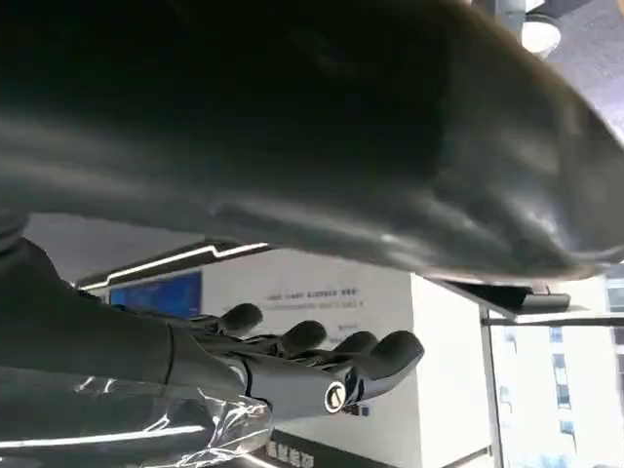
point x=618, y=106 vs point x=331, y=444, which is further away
point x=331, y=444

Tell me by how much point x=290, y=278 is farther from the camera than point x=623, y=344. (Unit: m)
0.97 m

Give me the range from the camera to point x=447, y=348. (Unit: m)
3.26 m

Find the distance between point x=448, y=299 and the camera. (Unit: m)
3.40 m

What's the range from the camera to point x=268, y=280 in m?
4.28 m

